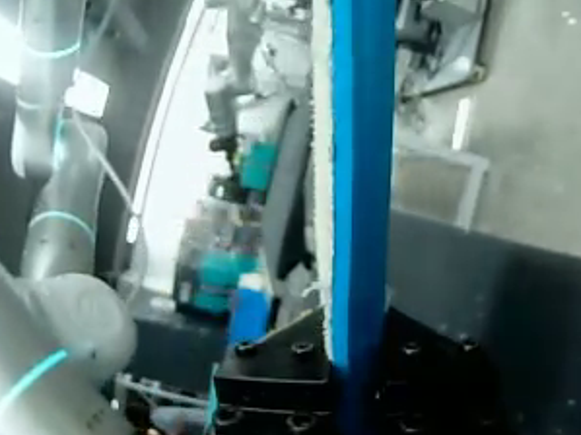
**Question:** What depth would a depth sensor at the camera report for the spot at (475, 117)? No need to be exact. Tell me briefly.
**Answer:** 164 centimetres from the camera.

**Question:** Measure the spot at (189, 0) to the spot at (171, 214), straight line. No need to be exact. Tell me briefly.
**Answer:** Around 273 centimetres, point to point.

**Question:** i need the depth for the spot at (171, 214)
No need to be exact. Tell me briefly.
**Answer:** Approximately 529 centimetres.

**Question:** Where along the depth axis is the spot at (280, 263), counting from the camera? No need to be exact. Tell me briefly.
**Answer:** Approximately 145 centimetres.

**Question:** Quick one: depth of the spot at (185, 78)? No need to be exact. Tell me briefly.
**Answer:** Around 491 centimetres.

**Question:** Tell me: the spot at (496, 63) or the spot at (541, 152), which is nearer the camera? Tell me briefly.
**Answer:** the spot at (541, 152)

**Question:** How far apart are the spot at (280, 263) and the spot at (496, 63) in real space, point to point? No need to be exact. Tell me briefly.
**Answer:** Around 123 centimetres.

